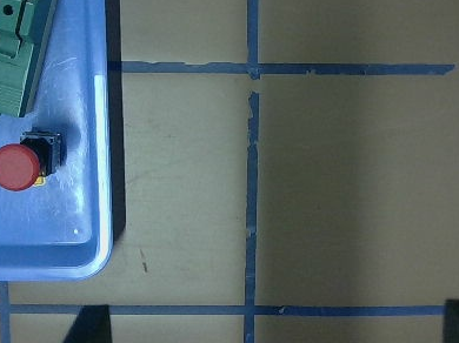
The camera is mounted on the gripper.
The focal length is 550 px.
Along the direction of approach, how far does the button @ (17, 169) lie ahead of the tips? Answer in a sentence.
Only counting the approach direction, the button @ (17, 169) is forward of the fingertip plane by 270 millimetres.

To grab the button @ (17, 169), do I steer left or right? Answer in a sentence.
Relative to the end effector, the button @ (17, 169) falls on the left.

